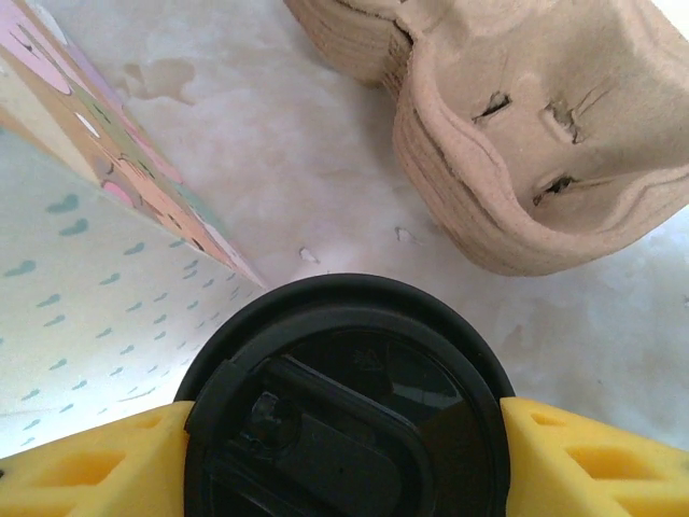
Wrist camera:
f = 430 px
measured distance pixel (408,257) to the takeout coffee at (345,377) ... 5.5 inches.
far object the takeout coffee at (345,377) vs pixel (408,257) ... Pixel (408,257).
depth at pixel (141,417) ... 3.2 inches.
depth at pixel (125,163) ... 3.1 inches.
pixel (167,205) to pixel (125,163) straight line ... 0.5 inches.
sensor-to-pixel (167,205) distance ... 3.6 inches.
